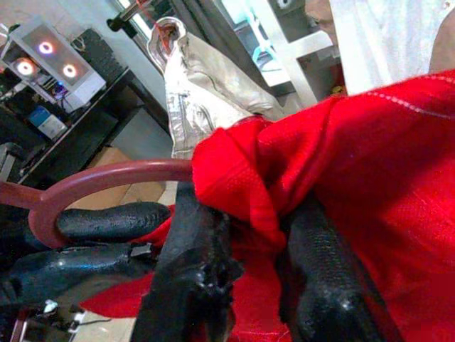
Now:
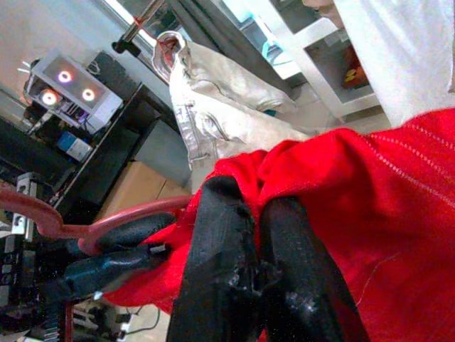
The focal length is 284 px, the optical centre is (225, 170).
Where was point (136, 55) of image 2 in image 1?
[132, 36]
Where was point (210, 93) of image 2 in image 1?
[205, 86]
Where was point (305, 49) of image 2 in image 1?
[297, 59]
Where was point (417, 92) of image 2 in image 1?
hidden
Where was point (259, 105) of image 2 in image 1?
[249, 105]
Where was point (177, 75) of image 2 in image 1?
[174, 63]
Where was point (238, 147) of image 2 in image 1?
hidden
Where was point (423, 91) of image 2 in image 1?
hidden
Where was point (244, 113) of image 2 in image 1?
[237, 111]
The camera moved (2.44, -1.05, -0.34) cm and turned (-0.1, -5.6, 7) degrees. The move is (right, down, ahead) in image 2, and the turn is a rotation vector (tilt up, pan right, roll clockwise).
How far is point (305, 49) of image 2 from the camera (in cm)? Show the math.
In image 1: (297, 59)
Lens distortion: small
Without the rotation = (297, 59) rotated by (0.1, 5.6, -7) degrees = (313, 45)
Disparity in x = 313 − 305 = 8 px, too small to triangulate
Estimated depth ≈ 95.5 cm
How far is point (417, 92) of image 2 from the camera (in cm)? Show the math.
In image 1: hidden, so can't triangulate
Estimated depth ≈ 47.7 cm
